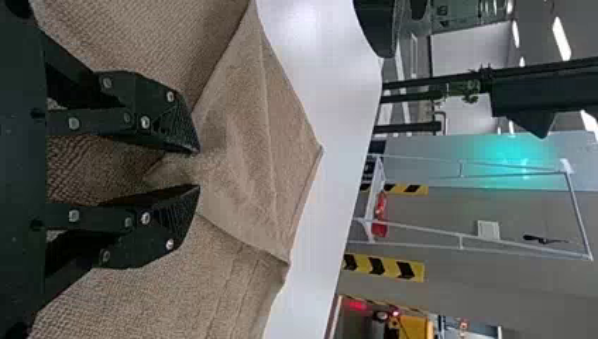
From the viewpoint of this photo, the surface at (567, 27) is 472.2cm away.
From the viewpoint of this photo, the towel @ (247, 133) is 25.4cm away.
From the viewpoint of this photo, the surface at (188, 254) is 21.1cm away.
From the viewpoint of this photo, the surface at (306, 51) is 38.9cm away.
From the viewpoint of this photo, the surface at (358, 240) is 216.3cm away.
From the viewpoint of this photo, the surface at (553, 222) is 183.9cm away.
